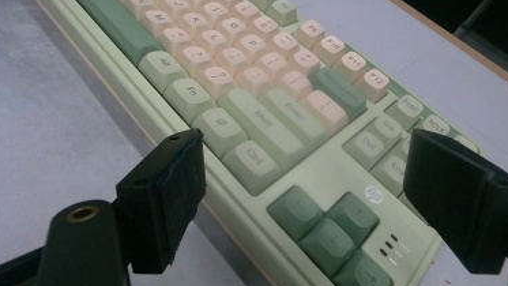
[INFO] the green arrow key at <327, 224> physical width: 17 mm
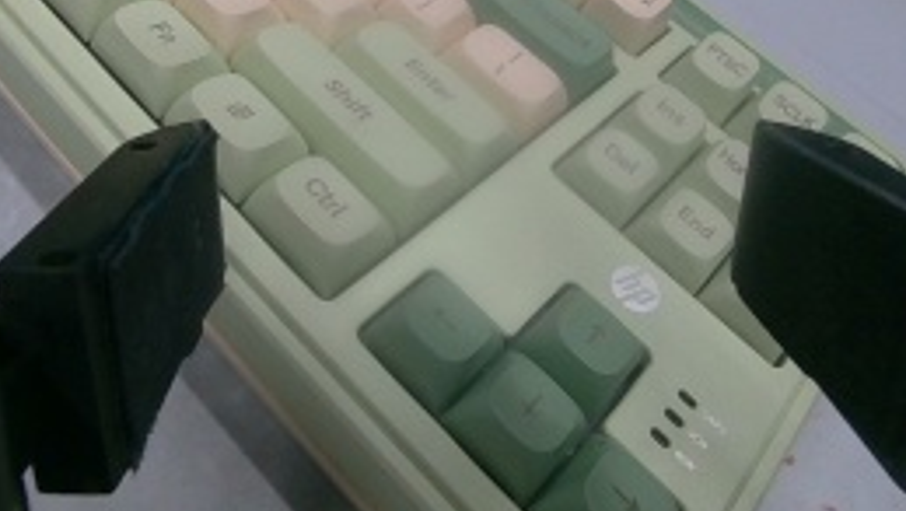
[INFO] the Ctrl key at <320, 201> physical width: 22 mm
